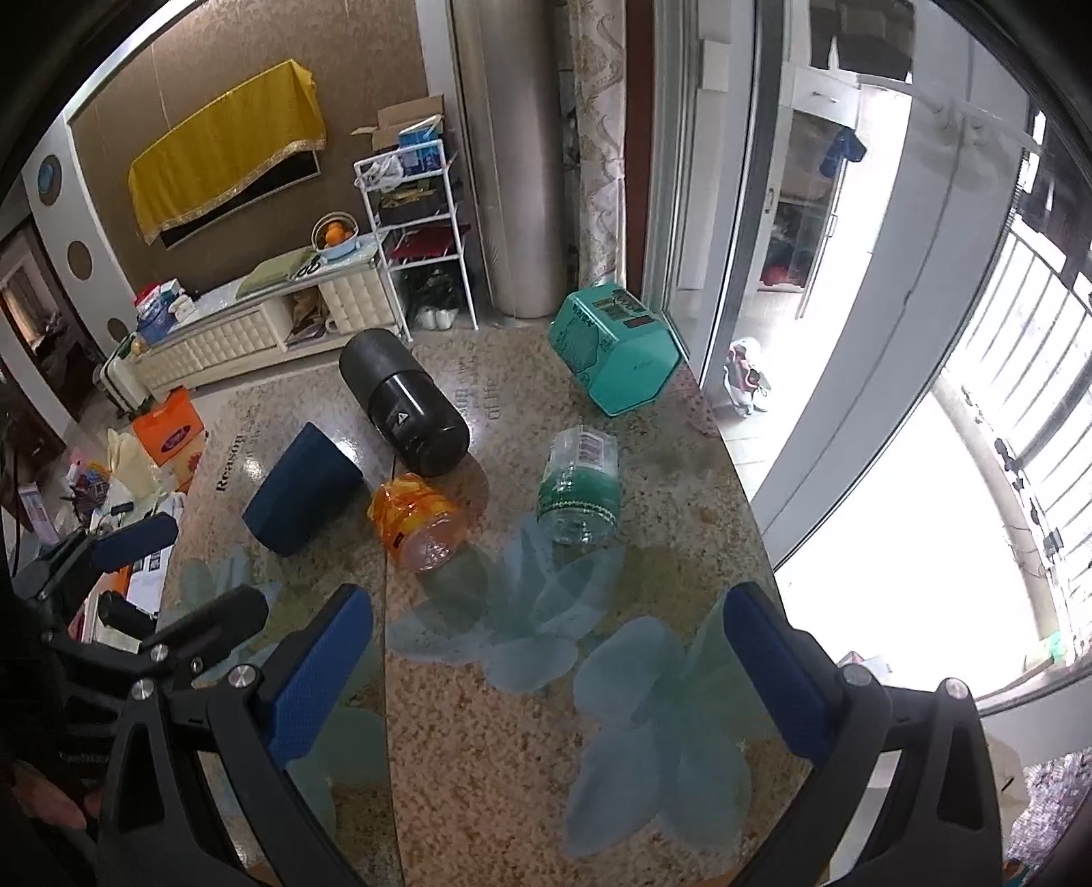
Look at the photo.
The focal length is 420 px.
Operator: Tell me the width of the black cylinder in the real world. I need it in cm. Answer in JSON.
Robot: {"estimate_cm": 7}
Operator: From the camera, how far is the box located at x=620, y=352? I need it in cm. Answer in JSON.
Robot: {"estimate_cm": 34}
